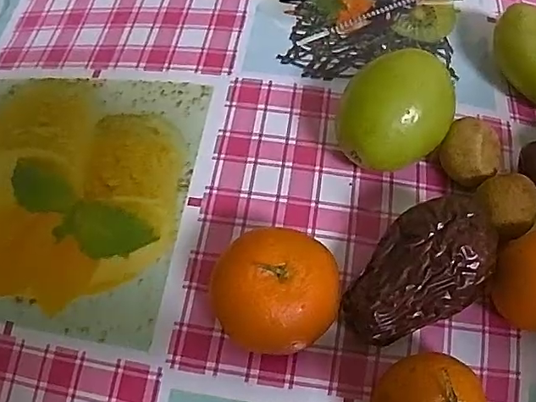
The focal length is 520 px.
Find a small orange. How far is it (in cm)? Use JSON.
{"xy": [278, 281], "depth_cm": 14.7}
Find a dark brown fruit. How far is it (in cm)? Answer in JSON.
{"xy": [433, 262], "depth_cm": 14.8}
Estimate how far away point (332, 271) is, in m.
0.153
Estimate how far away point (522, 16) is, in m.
0.177
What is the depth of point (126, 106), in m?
0.213
